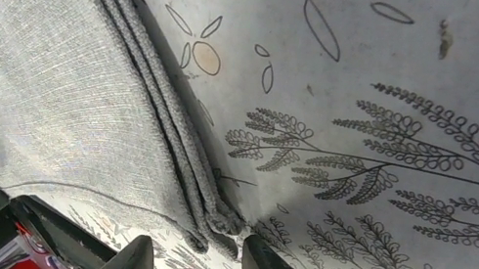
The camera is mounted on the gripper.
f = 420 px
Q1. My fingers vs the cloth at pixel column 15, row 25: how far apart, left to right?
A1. 7.1 centimetres to the left

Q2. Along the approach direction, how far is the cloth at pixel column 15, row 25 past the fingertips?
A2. About 7.1 centimetres

